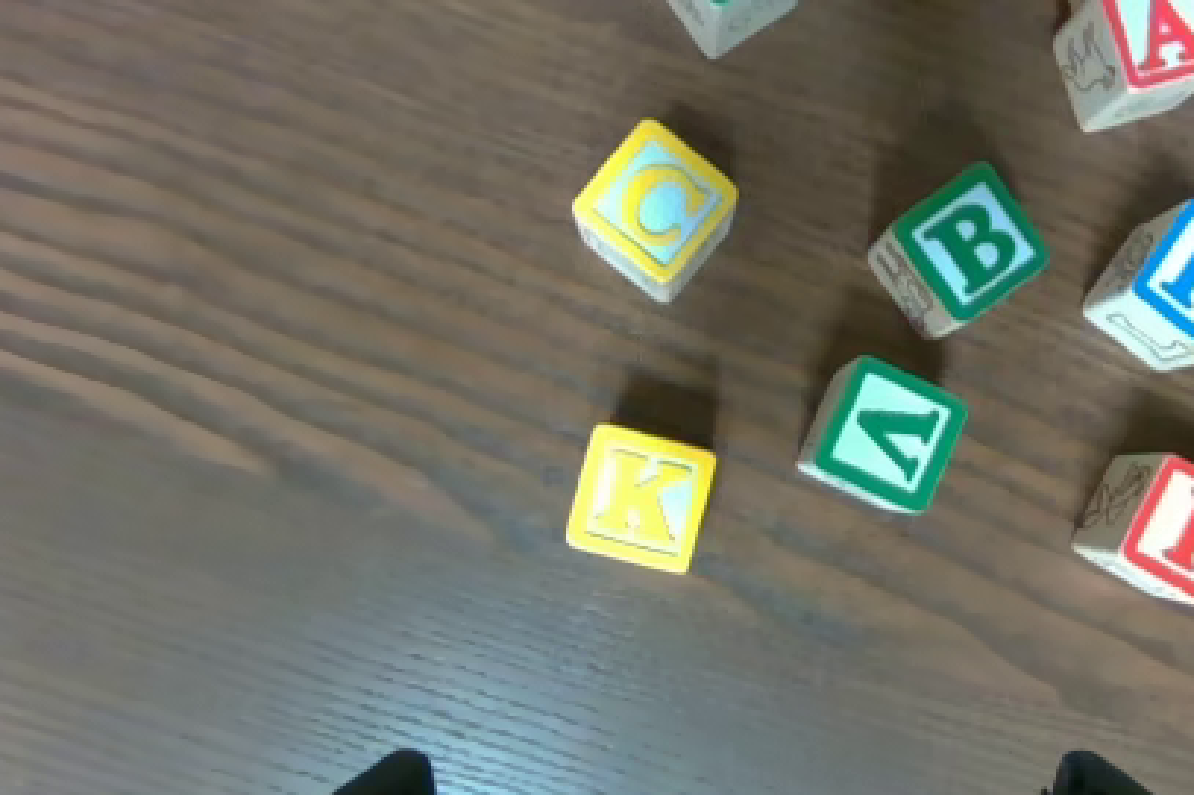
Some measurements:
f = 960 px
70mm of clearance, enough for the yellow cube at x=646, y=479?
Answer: yes
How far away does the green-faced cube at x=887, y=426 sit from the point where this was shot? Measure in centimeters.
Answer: 23cm
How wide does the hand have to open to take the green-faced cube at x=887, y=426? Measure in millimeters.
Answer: 33mm
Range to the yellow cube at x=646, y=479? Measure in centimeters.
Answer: 23cm
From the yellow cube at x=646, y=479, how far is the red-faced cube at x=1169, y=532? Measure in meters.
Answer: 0.13m
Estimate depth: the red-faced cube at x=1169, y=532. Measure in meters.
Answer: 0.23m
